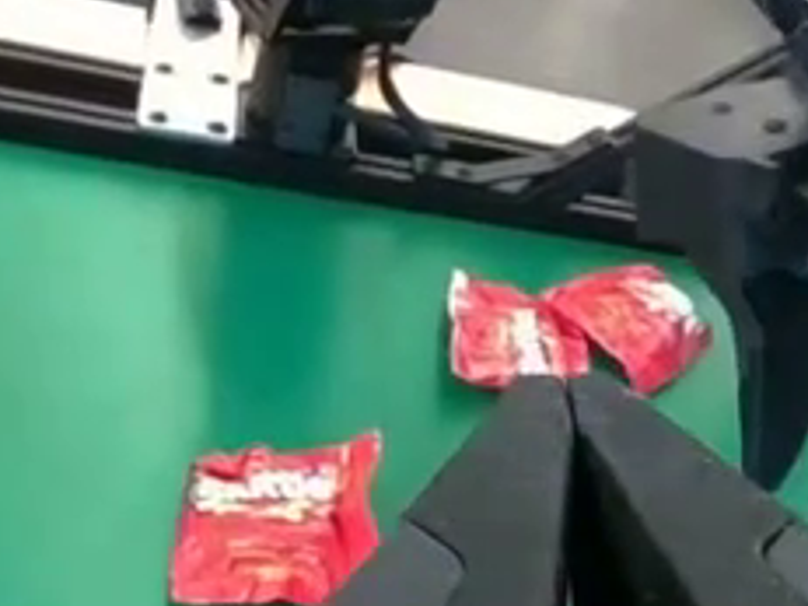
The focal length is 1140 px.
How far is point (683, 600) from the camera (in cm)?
6.7
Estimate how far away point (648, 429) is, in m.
0.092
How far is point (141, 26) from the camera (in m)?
0.706
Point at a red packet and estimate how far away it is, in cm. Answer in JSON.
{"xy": [278, 523], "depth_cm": 40.2}
